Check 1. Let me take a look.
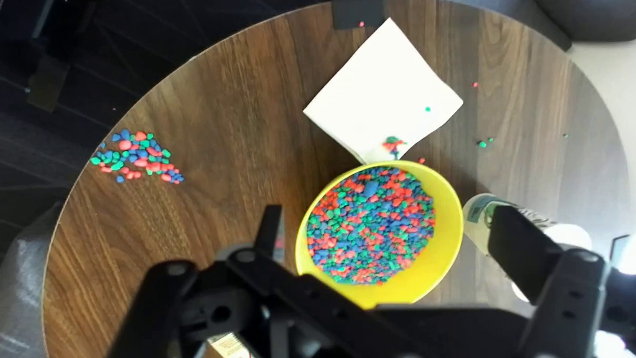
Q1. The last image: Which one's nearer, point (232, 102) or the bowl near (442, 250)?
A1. Point (232, 102)

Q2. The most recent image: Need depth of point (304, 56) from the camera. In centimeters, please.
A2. Roughly 36cm

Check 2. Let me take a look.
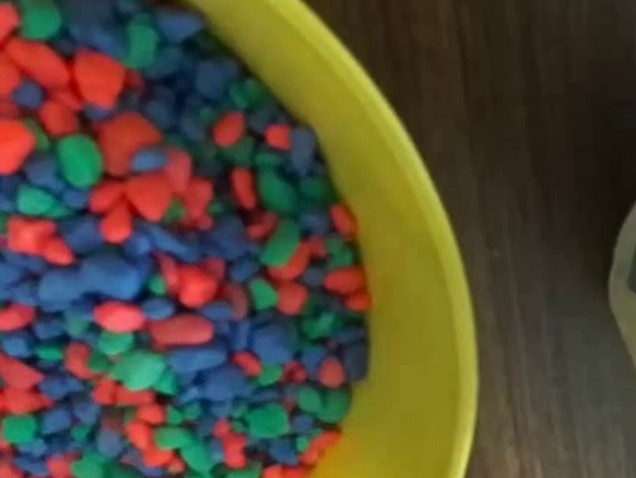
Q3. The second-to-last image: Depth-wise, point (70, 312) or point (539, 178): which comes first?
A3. Point (70, 312)

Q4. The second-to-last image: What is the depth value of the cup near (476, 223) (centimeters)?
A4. Roughly 44cm

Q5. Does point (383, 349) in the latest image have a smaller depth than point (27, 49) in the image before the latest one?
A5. Yes

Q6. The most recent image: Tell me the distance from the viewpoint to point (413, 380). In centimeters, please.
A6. Roughly 19cm

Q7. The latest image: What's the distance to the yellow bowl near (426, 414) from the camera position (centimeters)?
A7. Roughly 19cm

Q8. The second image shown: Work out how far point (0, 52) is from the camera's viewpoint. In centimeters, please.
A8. Roughly 18cm

